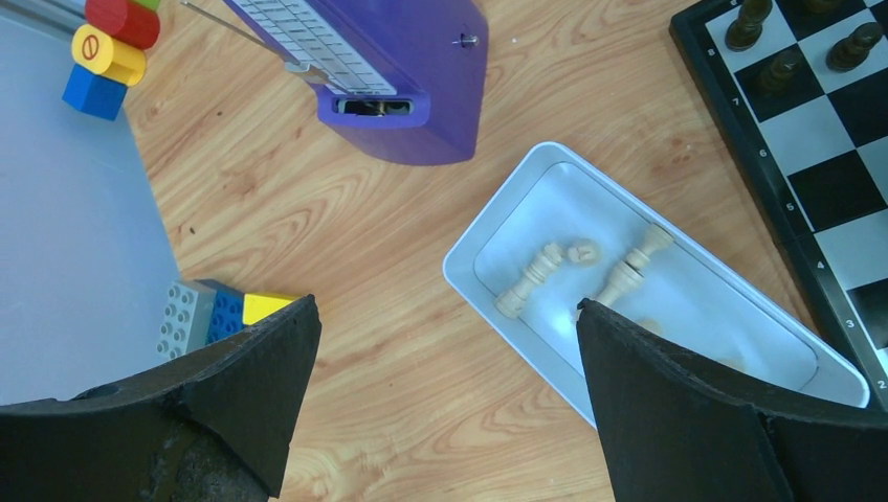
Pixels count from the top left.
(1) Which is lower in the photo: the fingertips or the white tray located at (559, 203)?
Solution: In the photo, the fingertips appear lower than the white tray located at (559, 203).
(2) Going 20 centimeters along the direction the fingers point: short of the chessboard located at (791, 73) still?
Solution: No
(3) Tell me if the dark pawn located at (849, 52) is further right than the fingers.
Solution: Yes
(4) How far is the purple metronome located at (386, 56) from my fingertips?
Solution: Something like 14.0 centimeters.
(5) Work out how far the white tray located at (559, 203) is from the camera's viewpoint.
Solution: 29.3 centimeters.
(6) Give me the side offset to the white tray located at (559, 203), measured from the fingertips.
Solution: 7.0 centimeters to the right, roughly.
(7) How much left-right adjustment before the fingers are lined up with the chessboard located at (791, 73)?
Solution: 16.7 centimeters to the right, more or less.
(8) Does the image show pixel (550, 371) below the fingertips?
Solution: Yes.
